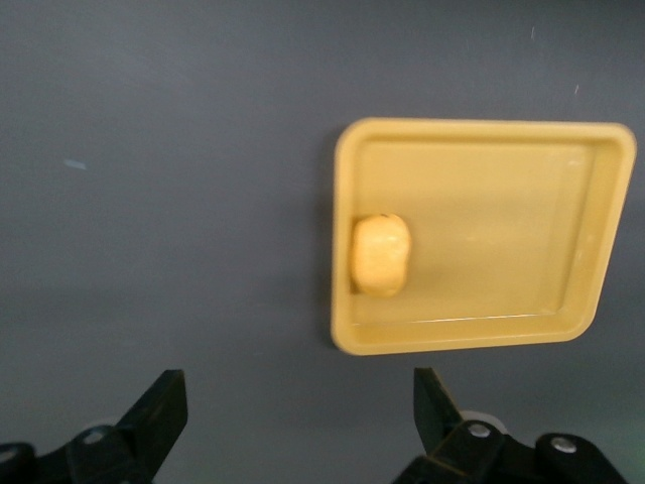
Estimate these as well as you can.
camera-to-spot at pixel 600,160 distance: 437 mm
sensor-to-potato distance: 391 mm
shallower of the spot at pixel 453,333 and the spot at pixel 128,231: the spot at pixel 128,231
